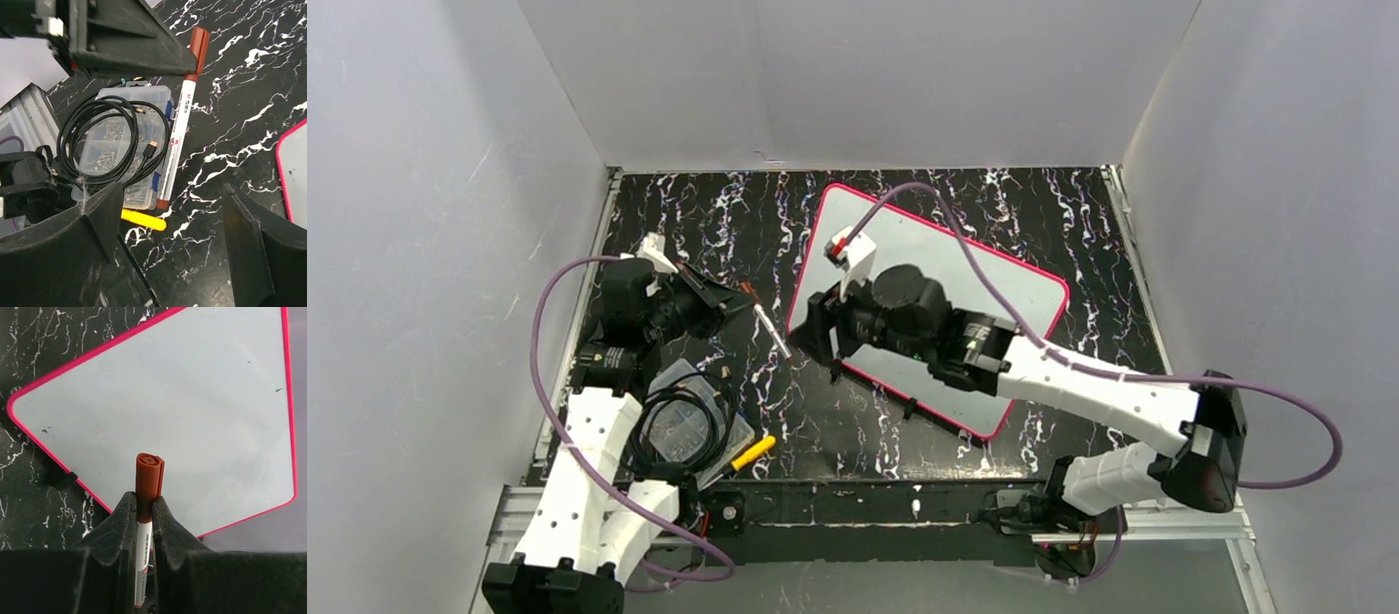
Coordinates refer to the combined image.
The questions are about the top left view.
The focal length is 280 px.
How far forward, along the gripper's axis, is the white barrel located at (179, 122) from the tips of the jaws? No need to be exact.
7 cm along the approach axis.

